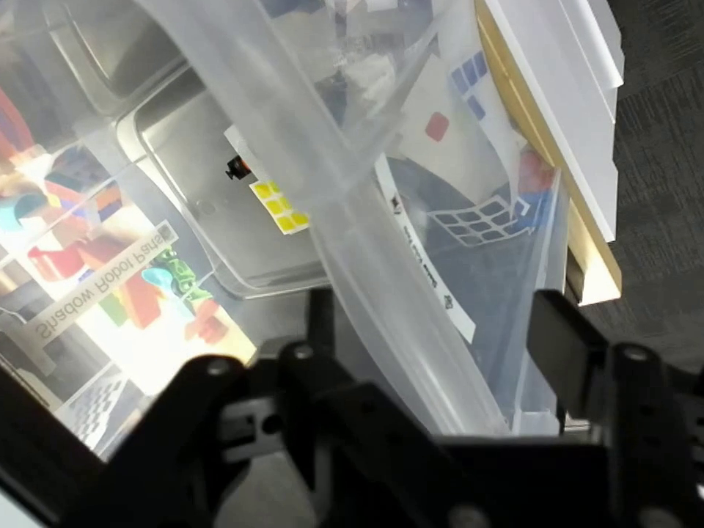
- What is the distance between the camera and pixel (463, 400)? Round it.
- Close to 17cm.
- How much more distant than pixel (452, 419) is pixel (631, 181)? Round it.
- About 118cm further away.
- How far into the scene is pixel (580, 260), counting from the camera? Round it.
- About 48cm.
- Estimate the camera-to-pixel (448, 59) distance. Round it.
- Estimated at 33cm.
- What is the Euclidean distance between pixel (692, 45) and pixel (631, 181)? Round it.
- About 33cm apart.
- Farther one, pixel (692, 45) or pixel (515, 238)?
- Pixel (692, 45) is further.
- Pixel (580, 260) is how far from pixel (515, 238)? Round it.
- They're about 17cm apart.
